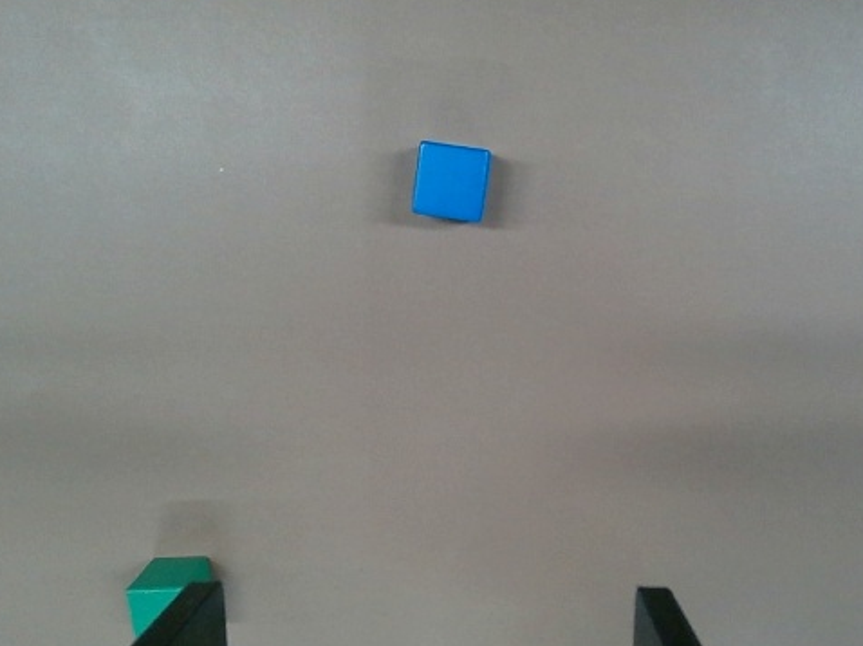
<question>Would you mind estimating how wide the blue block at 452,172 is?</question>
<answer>0.049 m or so.</answer>
